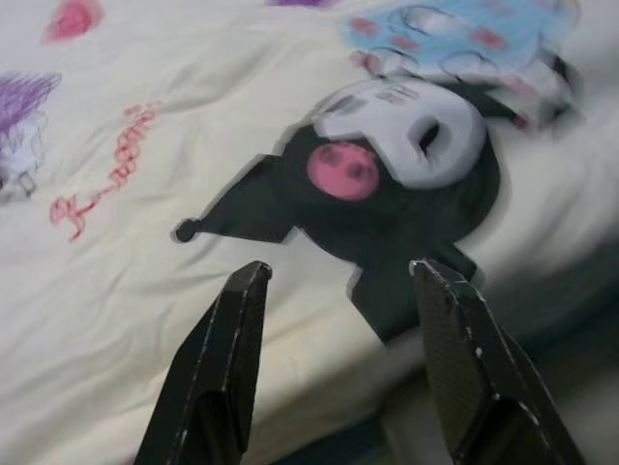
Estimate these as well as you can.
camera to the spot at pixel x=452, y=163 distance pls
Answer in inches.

9.9 in

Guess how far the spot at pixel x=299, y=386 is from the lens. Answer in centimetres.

23.3 cm

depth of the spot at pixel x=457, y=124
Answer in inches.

10.2 in

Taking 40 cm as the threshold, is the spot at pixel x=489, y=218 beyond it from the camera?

Nope

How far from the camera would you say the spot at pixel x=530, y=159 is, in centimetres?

24.9 cm

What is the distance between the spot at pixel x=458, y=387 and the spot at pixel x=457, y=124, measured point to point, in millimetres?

218 mm

